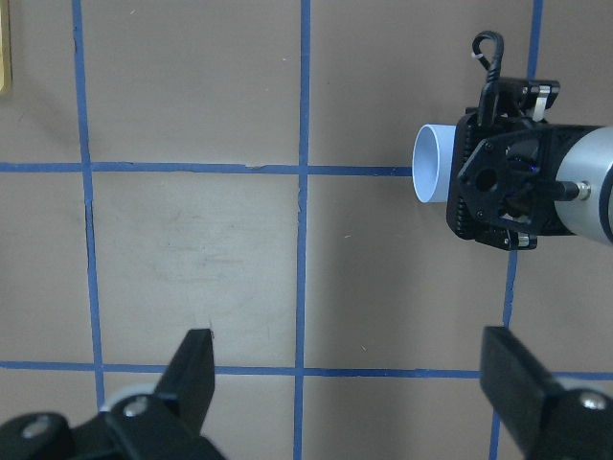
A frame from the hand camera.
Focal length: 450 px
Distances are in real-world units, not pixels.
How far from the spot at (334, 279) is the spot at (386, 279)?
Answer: 5.9 cm
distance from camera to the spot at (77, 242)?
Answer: 50.3 cm
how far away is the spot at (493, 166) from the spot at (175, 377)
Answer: 24.4 cm
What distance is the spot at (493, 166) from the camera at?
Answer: 28.9 cm
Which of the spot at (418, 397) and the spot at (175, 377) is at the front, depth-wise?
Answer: the spot at (175, 377)
